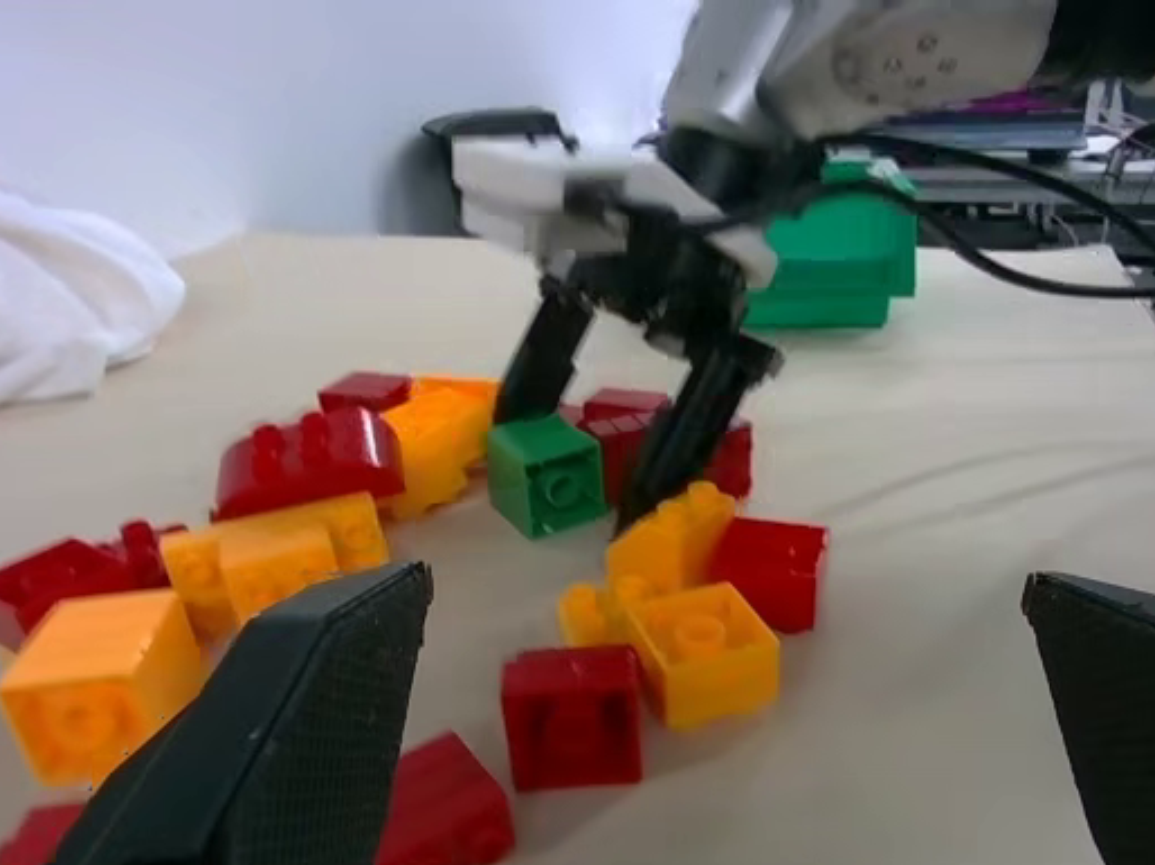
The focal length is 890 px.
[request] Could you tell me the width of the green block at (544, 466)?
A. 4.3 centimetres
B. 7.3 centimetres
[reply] A
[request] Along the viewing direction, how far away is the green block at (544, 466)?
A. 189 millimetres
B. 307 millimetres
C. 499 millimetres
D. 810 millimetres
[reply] B
